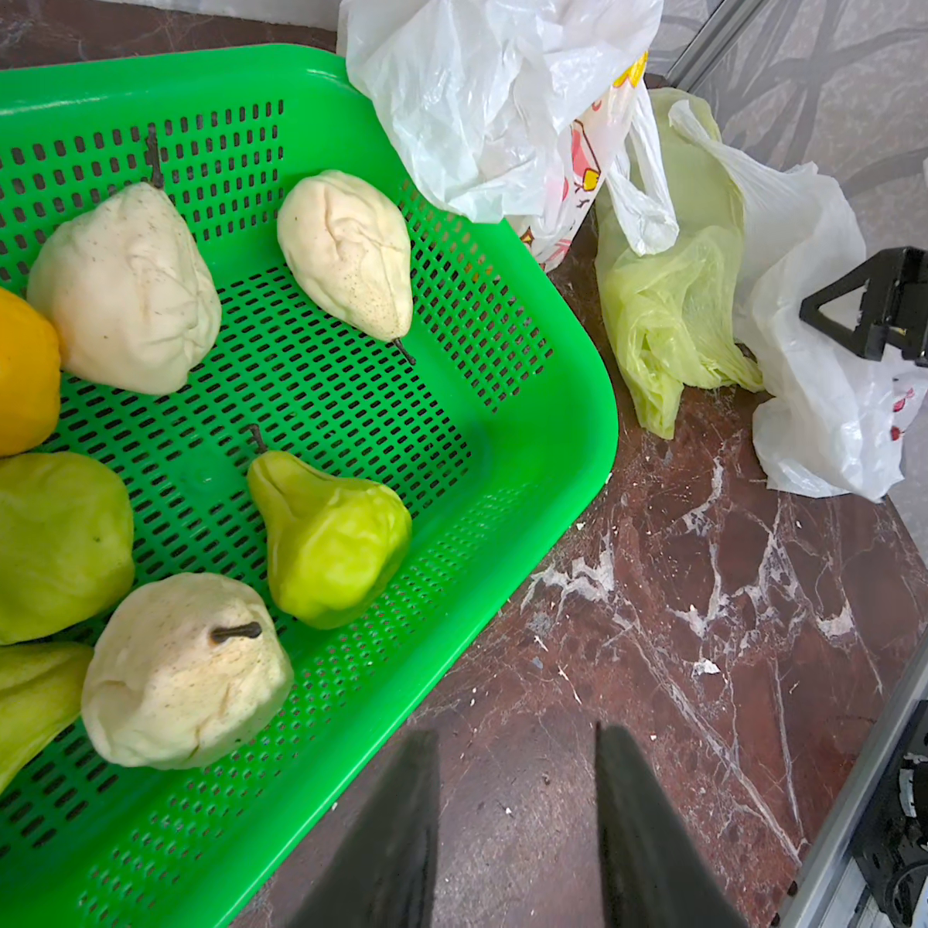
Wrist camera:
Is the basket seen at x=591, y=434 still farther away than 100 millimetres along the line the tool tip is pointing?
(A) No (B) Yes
(B) Yes
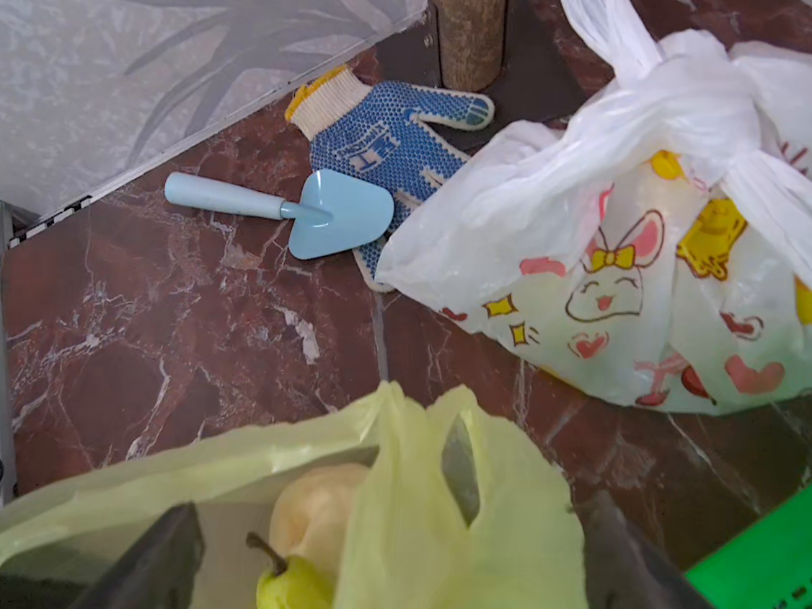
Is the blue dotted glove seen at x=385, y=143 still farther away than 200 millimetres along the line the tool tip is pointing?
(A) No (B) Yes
(B) Yes
